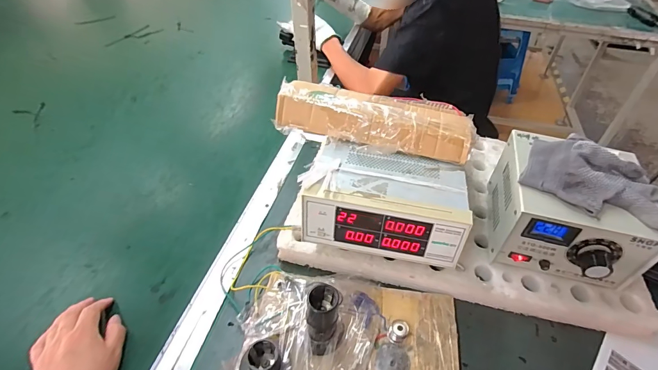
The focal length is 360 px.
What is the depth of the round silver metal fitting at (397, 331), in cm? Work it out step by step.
Edges: (398, 320), (398, 343)
Physical size ≈ 3.0 cm
Size in pixels = 343 - 320 = 23 px
Distance = focal length × physical size / size in pixels = 360 × 3.0 / 23 = 47.0 cm
